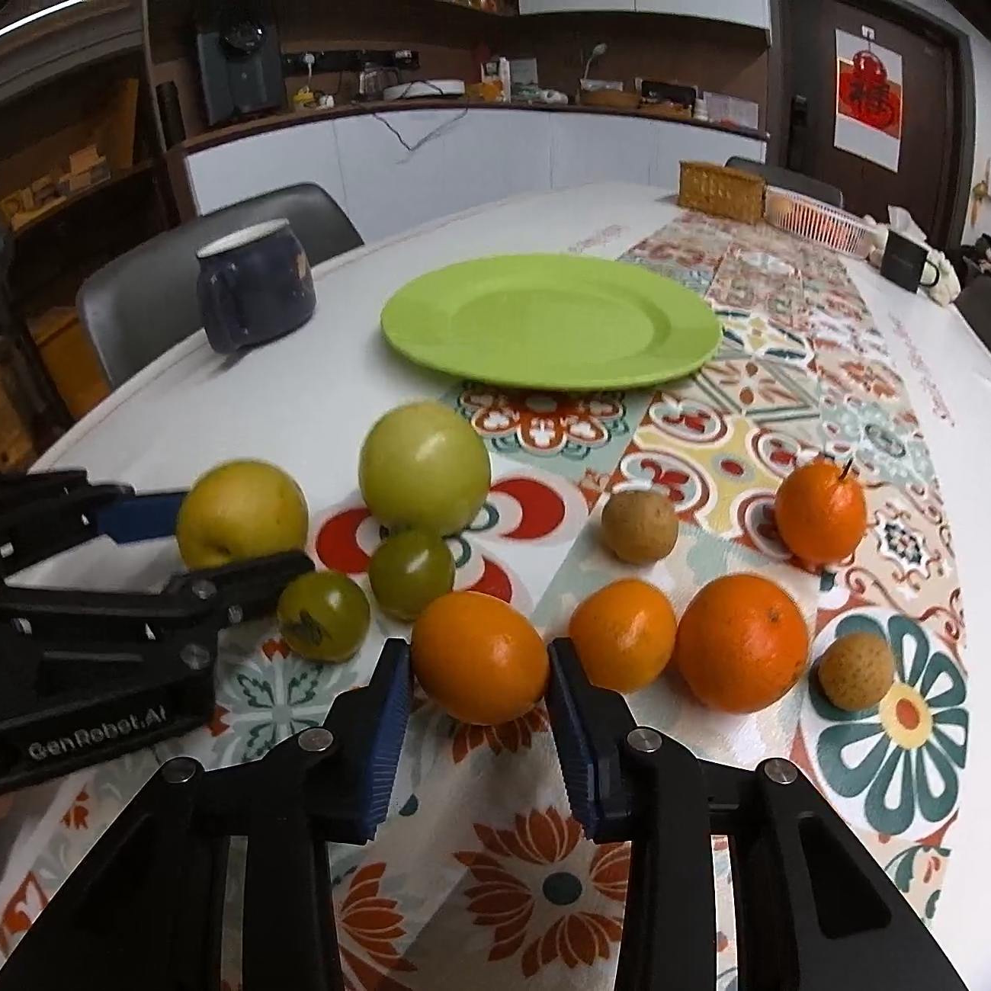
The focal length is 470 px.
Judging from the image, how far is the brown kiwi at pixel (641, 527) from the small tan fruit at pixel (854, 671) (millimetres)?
87mm.
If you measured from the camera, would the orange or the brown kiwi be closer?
The orange.
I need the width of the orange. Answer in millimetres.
35mm.
